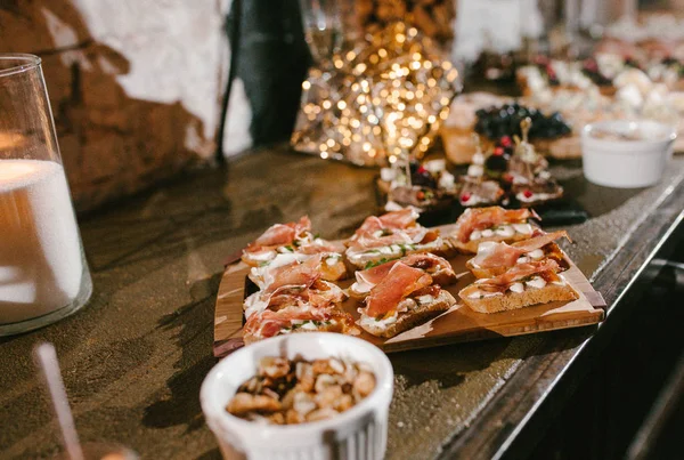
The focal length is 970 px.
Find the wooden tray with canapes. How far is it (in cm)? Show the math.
Position in the image: (436, 328)
Opposite edges: (217, 311), (603, 314)
Size in the image = √((603 − 217)² + (314 − 311)²) = 386 px
Physical size ≈ 29.3 cm
Depth = focal length × physical size ÷ size in the image = 970 × 29.3 ÷ 386 = 73.6 cm
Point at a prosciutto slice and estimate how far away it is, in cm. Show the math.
Position in the image: (293, 319)
Opposite edges: (244, 327), (351, 317)
Size in the image = √((351 − 244)² + (327 − 317)²) = 107 px
Physical size ≈ 8.1 cm
Depth = focal length × physical size ÷ size in the image = 970 × 8.1 ÷ 107 = 73.4 cm
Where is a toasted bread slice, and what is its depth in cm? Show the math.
Position in the image: (516, 298)
Opposite edges: (464, 301), (576, 292)
Size in the image = √((576 − 464)² + (301 − 292)²) = 112 px
Physical size ≈ 8.6 cm
Depth = focal length × physical size ÷ size in the image = 970 × 8.6 ÷ 112 = 74.5 cm
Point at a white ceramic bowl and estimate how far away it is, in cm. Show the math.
Position in the image: (627, 153)
Opposite edges: (583, 160), (672, 146)
Size in the image = √((672 − 583)² + (160 − 146)²) = 90 px
Physical size ≈ 9.5 cm
Depth = focal length × physical size ÷ size in the image = 970 × 9.5 ÷ 90 = 102.4 cm
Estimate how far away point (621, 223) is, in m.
0.932
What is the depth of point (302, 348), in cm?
64.6
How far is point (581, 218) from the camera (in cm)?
94.8
